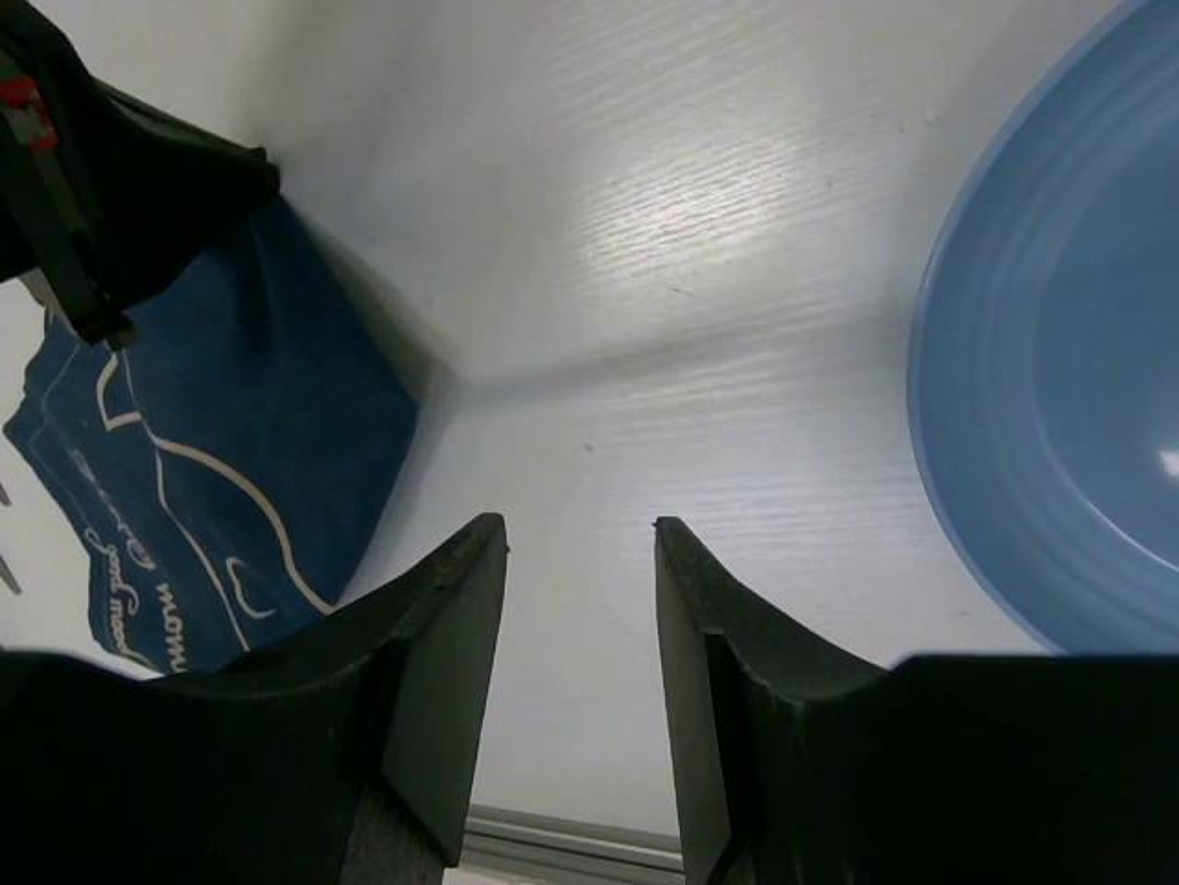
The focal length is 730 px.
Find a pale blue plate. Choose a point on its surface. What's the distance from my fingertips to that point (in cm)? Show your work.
Where the fingertips would meet: at (577, 530), depth ≈ 14.9 cm
Pale blue plate: at (1045, 323), depth ≈ 19.1 cm
Forward = object depth - fingertip depth = 19.1 - 14.9 = 4.2 cm
Right of the fingertips ≈ 12.3 cm
Down from the fingertips ≈ -4.9 cm
Total distance = √(forward² + right² + down²) = √(4.2² + 12.3² + (-4.9)²) = 13.9 cm
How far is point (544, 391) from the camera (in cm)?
27.5
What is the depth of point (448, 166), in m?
0.259
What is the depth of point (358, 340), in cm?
30.0
